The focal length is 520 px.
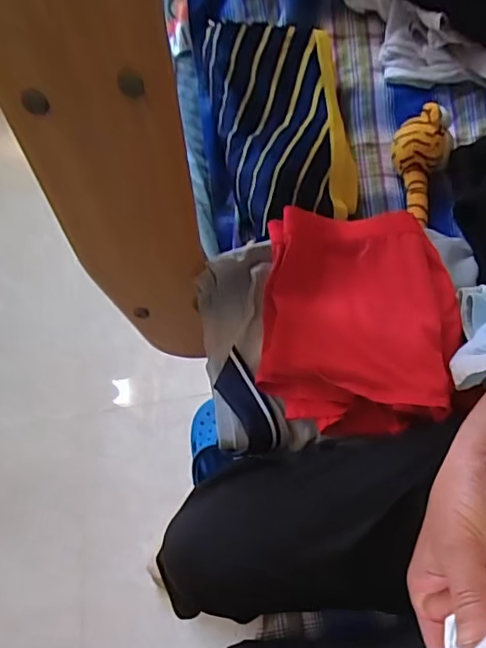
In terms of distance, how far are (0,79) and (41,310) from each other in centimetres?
90.8

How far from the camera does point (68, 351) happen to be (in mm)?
1188

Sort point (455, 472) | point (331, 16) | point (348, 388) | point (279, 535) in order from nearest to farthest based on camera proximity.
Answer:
point (455, 472), point (279, 535), point (348, 388), point (331, 16)

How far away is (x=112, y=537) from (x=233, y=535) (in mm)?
593

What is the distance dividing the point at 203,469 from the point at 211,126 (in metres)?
0.50

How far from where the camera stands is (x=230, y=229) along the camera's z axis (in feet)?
2.17

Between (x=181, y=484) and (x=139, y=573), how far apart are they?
0.17 meters

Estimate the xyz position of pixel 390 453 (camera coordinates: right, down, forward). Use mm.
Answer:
(124, 110, 407)

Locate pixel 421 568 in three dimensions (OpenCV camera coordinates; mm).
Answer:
(97, 135, 250)

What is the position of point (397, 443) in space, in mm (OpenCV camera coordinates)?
(132, 104, 416)

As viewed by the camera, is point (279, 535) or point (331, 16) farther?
point (331, 16)

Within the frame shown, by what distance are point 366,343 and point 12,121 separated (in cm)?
29.9

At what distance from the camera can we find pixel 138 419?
3.413 ft

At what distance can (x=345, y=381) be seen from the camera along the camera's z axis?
1.552ft

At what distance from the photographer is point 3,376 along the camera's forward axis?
1.19 meters

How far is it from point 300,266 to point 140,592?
662 mm

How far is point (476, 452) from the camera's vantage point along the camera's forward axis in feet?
0.85

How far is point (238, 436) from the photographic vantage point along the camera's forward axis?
510 millimetres

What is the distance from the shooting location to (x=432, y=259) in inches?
20.74

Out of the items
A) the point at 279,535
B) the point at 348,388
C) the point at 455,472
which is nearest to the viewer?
the point at 455,472

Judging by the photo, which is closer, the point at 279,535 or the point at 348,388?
the point at 279,535

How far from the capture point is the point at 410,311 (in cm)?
48.3
